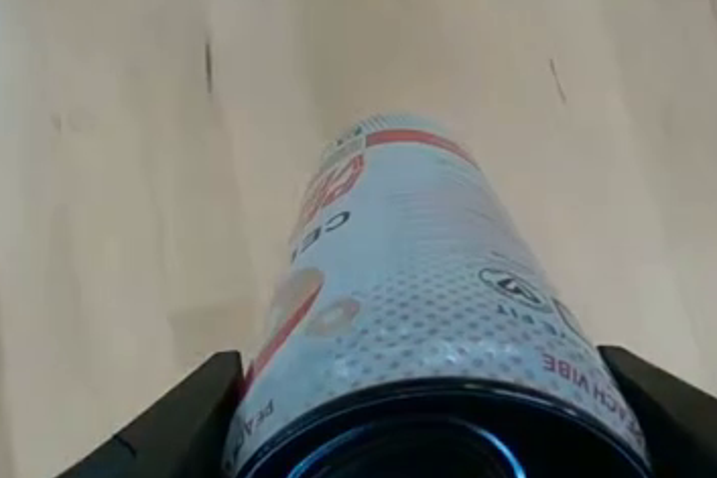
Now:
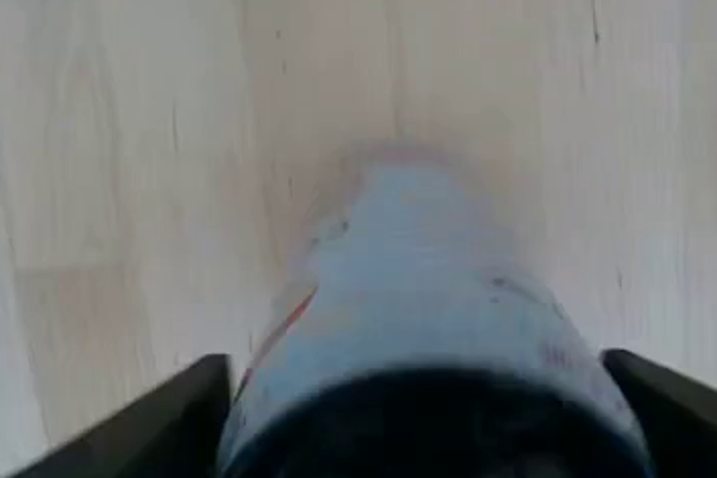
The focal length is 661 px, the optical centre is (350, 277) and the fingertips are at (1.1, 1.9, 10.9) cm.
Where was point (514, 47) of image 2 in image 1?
[507, 113]
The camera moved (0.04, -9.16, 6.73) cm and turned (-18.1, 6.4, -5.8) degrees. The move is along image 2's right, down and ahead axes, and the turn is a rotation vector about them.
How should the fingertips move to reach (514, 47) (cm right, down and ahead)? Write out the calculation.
In image 1: (507, 113)
Lens distortion: small
Without the rotation = (507, 113) rotated by (18.1, -6.4, 5.8) degrees = (475, -113)
Shift in y = -113 − 47 = -160 px
Pixels from centre = -113 − 277 = -390 px
Depth = (focal length × move down − pixels from centre × move ahead) ÷ shift = (661 × (-9.16) − (-390) × 6.73) ÷ (-160) = (-6054.76 − (-2624.7)) ÷ (-160) = -3430.06 ÷ (-160) = 21.4 cm
Right of the camera = (x − centre x) × depth ÷ focal length = (514 − 350) × 21.4 ÷ 661 = 5.3 cm
Down from the camera = (y − centre y) × depth ÷ focal length = (47 − 277) × 21.4 ÷ 661 = -7.4 cm
From the fingertips = (right, down, depth) − fingertips = (5.3, -7.4, 21.4) − (1.1, 1.9, 10.9) = (4.2, -9.3, 10.5) cm
Between the fingers? no
